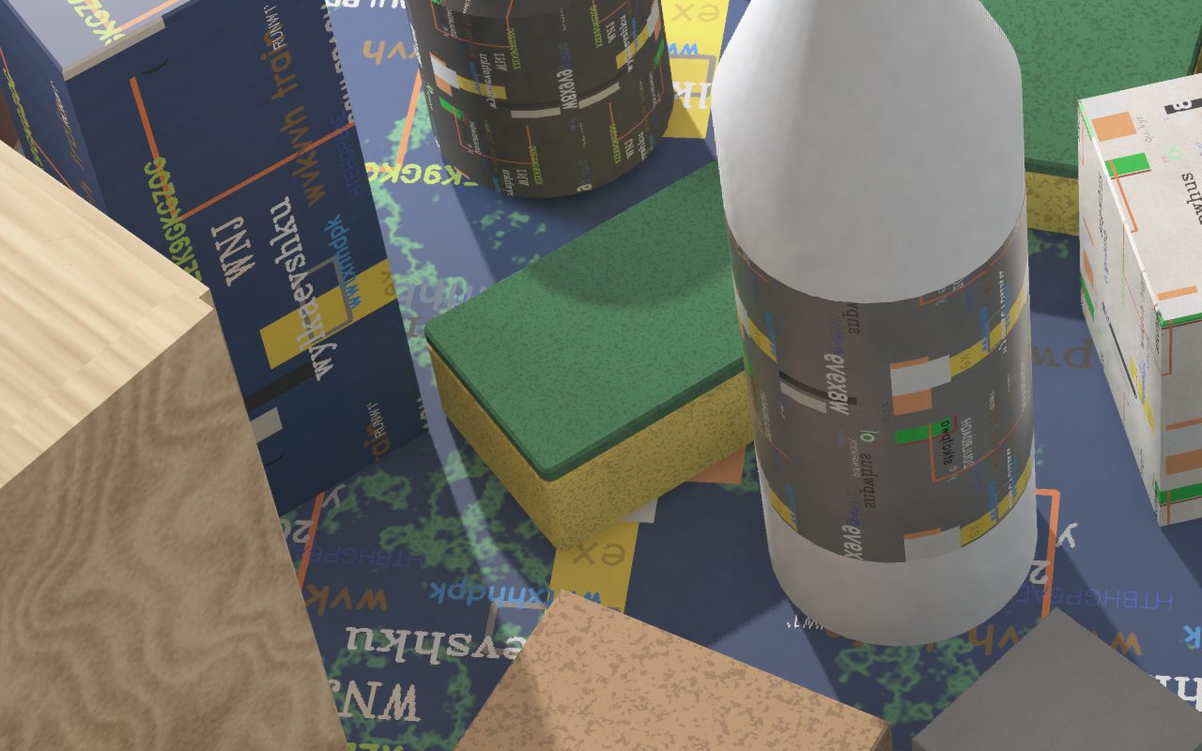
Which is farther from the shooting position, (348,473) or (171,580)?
(348,473)

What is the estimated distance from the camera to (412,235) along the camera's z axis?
1145mm

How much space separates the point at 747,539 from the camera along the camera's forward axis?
41.73 inches

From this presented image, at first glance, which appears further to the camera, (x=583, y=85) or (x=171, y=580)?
(x=583, y=85)

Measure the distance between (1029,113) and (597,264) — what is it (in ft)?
0.46

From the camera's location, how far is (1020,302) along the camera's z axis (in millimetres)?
951

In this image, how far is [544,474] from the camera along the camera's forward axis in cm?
103.4

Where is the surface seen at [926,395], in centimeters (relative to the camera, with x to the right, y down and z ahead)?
(8.3, 0.5, 94.5)

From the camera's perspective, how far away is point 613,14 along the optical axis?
1.09 m

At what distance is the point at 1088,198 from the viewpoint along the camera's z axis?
3.425ft

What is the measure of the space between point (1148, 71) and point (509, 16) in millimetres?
192

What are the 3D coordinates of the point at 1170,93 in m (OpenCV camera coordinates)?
(0.157, -0.078, 1.025)

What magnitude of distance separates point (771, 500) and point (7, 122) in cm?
27.2

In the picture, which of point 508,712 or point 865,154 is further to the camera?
point 508,712

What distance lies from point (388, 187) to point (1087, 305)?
22.4 centimetres

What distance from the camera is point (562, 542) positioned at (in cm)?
105.9

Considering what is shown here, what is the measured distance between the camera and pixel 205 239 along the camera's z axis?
3.240ft
